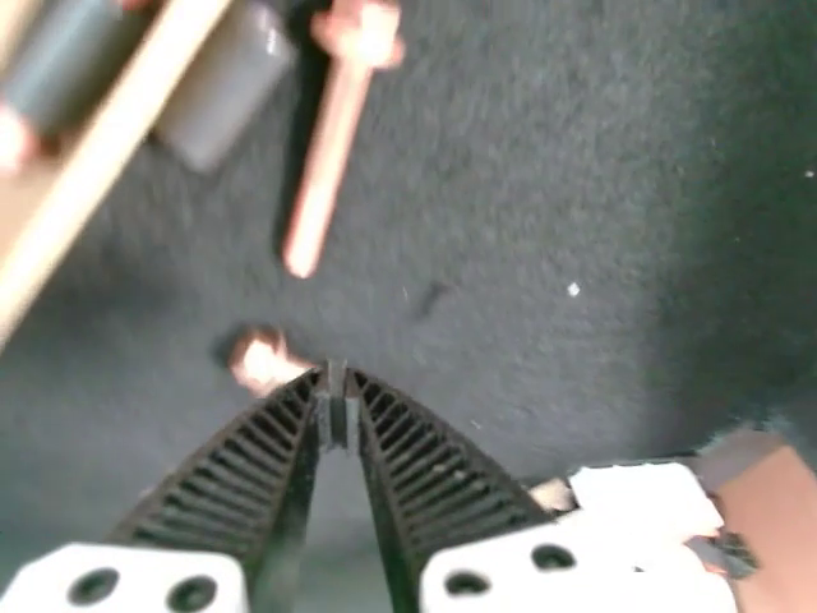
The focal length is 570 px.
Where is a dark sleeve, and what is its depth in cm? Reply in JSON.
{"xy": [231, 83], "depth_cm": 13.1}
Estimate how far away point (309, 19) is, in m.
0.14
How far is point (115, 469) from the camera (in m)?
0.20
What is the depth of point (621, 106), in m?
0.16
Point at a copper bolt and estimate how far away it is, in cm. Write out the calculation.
Position in the image: (263, 363)
Opposite edges: (236, 378), (286, 345)
Size in pixels = √((286 − 236)² + (378 − 345)²) = 60 px
Real size ≈ 2.1 cm
Depth = focal length × real size / size in pixels = 570 × 2.1 / 60 = 19.9 cm
